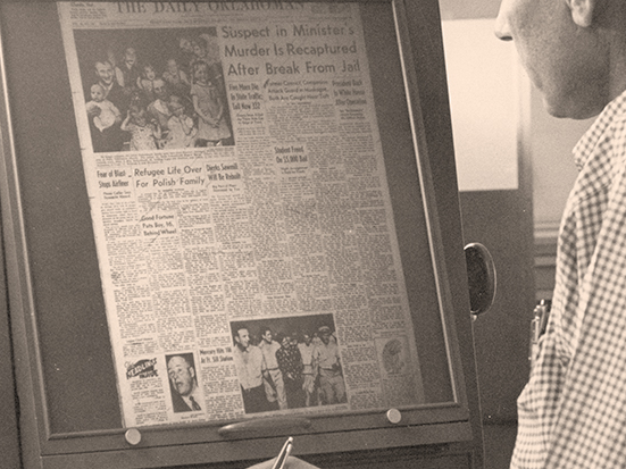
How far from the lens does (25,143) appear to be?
4.20 ft

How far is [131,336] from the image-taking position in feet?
4.18

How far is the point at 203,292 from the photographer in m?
1.30

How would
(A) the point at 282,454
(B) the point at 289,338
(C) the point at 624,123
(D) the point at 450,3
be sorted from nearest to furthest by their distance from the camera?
(C) the point at 624,123
(A) the point at 282,454
(B) the point at 289,338
(D) the point at 450,3

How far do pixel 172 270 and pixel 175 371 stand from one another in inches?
3.8

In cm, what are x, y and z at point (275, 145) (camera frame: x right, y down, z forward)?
(-4, -9, 137)

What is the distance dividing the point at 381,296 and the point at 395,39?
0.92 feet

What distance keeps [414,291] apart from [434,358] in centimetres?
7

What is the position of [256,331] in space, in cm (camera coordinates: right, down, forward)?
(-5, 9, 131)

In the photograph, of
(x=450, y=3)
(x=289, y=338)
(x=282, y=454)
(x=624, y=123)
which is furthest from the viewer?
(x=450, y=3)

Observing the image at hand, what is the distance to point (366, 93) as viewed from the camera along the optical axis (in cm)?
142

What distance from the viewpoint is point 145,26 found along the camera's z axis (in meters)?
1.36

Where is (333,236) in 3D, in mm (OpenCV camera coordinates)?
(21, 2, 1359)

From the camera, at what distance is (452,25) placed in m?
5.93

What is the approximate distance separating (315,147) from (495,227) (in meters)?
3.56

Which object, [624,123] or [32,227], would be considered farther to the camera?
[32,227]

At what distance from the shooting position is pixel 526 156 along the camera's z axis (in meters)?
4.90

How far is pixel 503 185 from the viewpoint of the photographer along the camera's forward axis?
17.4 ft

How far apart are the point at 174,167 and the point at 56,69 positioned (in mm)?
146

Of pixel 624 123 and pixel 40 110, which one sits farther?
pixel 40 110

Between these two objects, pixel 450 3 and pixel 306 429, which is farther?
pixel 450 3

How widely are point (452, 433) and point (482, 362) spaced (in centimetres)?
370

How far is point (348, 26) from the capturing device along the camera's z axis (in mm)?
1433
